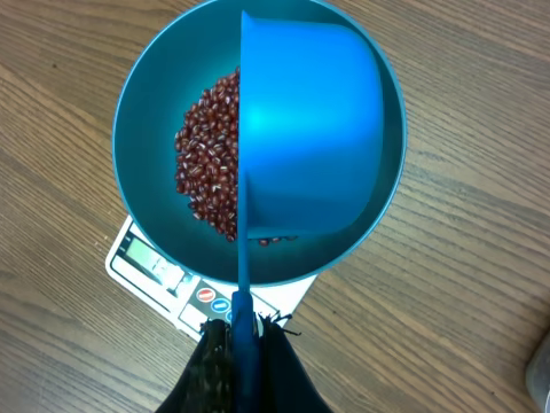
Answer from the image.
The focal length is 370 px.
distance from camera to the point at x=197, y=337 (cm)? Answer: 29.7
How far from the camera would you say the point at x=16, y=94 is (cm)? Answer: 33.6
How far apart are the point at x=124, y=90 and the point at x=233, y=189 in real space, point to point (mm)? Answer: 91
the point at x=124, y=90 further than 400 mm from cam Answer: No
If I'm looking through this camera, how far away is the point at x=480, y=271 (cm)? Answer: 28.7
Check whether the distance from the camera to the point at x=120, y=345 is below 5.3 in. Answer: No
